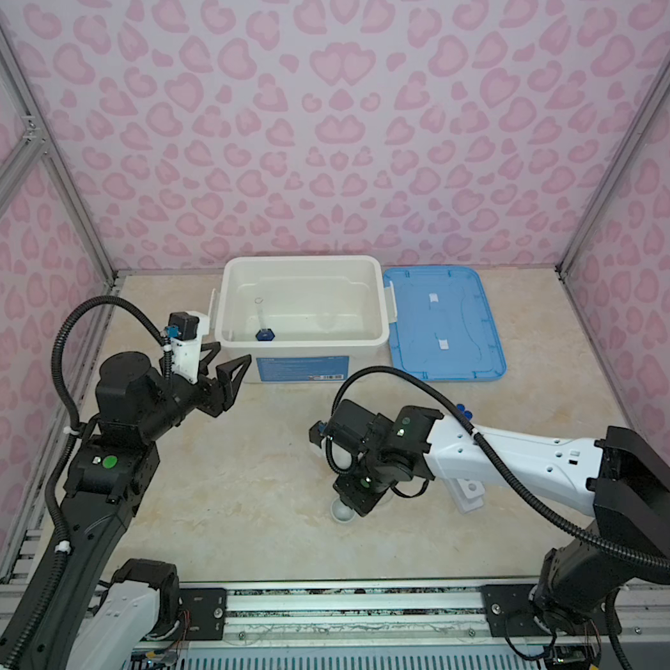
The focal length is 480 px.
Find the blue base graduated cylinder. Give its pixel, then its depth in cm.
(264, 334), 108.9 cm
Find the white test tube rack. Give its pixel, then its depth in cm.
(469, 493), 82.6 cm
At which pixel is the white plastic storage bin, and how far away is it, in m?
(305, 319), 1.125 m
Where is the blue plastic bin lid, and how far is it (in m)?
(444, 328), 1.106 m
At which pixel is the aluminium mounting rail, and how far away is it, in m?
(298, 620), 0.749 m
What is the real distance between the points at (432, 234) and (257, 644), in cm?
91.9
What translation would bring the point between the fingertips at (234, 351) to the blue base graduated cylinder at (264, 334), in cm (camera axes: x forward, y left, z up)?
35.7, -1.0, 0.9
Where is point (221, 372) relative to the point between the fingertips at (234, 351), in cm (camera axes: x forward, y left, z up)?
-8.6, 0.3, -2.0
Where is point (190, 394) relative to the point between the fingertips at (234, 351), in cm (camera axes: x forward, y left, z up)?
-9.6, 4.2, -4.9
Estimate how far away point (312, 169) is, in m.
1.05
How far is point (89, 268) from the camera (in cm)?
118.8
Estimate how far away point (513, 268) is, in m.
1.25
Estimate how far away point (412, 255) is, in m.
1.24
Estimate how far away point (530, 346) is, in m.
1.08
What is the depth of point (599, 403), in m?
0.99
